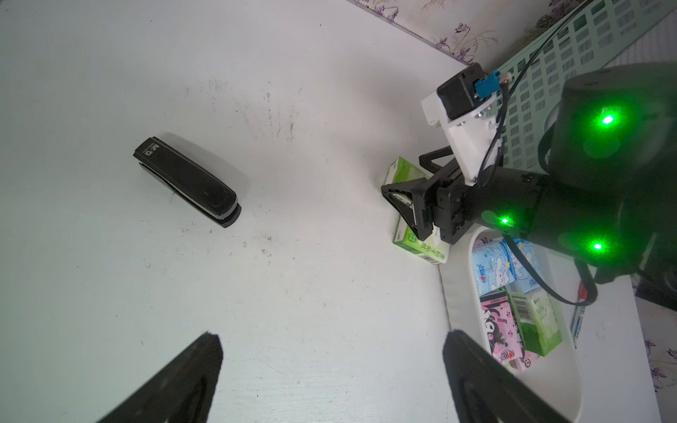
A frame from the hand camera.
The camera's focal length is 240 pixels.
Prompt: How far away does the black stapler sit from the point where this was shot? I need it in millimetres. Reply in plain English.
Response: It's 224 mm away.

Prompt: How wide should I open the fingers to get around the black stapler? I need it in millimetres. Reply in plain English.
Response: roughly 31 mm

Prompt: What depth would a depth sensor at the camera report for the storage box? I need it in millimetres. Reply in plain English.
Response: 319 mm, roughly.

